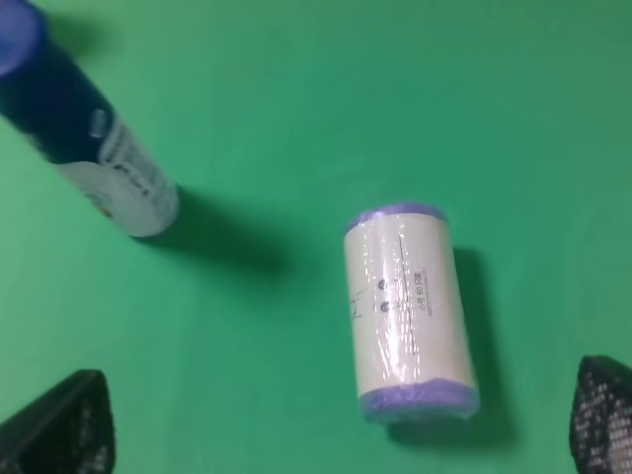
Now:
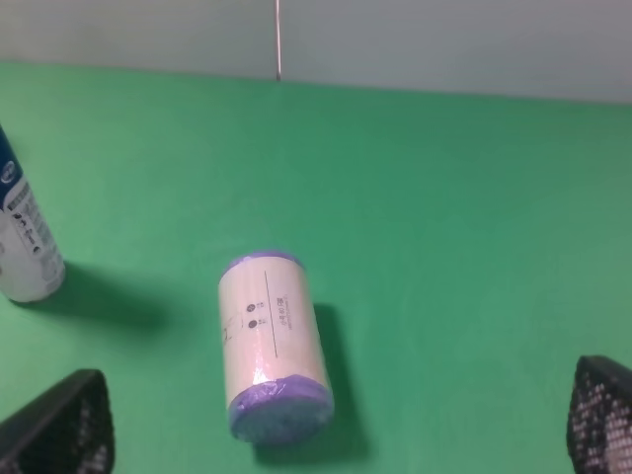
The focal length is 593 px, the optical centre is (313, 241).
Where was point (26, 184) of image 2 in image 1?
[121, 128]
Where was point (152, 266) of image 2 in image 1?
[269, 192]
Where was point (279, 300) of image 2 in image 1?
[417, 276]
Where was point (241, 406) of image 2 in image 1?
[375, 405]
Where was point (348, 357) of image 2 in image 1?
[493, 319]
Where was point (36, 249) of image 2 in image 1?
[144, 192]
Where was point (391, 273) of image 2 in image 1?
[552, 204]
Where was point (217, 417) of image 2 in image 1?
[346, 383]
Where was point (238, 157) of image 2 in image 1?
[362, 35]
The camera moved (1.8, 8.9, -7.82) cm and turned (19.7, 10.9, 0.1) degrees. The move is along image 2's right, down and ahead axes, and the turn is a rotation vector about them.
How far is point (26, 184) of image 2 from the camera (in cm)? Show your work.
Match in image 1: (121, 128)
Lens distortion: small
Without the rotation = (121, 128) rotated by (-19.7, -10.9, -0.1) degrees = (-13, 334)
Shift in y = 334 - 184 = 150 px
Pixels from centre = 334 - 241 = 93 px
Depth = (focal length * move down - pixels from centre * move ahead) / shift = (593 * 8.9 - 93 * (-7.82)) / 150 = (5277.7 - (-727.26)) / 150 = 6004.96 / 150 = 40.0 cm
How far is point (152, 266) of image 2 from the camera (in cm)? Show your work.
Match in image 1: (269, 192)
Lens distortion: small
Without the rotation = (269, 192) rotated by (-19.7, -10.9, -0.1) degrees = (148, 402)
Shift in y = 402 - 266 = 136 px
Pixels from centre = 402 - 241 = 161 px
Depth = (focal length * move down - pixels from centre * move ahead) / shift = (593 * 8.9 - 161 * (-7.82)) / 136 = (5277.7 - (-1259.02)) / 136 = 6536.72 / 136 = 48.1 cm
